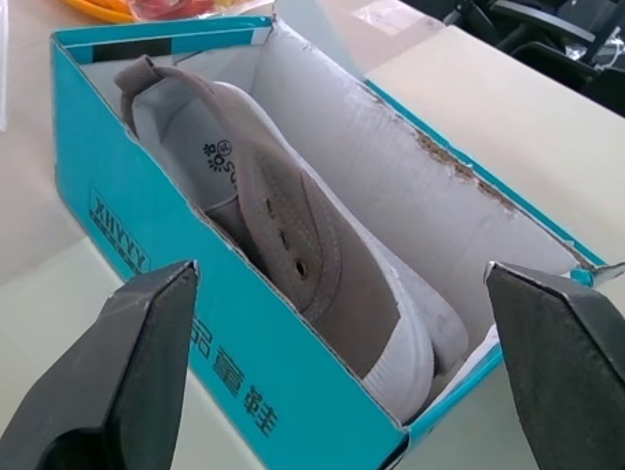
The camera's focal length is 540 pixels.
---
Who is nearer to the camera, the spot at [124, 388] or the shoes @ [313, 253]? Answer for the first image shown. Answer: the spot at [124, 388]
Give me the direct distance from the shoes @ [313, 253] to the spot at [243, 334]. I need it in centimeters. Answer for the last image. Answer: 4.9cm
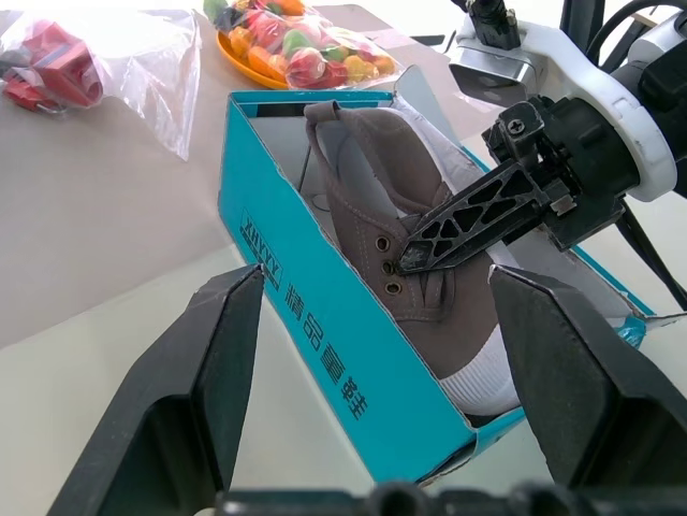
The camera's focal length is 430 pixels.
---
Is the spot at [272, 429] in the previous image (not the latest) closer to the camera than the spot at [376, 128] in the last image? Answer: yes
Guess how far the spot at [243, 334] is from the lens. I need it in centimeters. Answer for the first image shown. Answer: 19.1cm
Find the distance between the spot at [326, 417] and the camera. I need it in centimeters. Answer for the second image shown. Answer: 22.2cm
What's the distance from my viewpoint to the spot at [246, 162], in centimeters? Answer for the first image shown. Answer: 21.9cm
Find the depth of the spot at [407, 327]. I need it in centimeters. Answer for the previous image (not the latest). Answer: 19.8cm
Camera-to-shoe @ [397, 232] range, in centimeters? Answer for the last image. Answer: 22.0cm
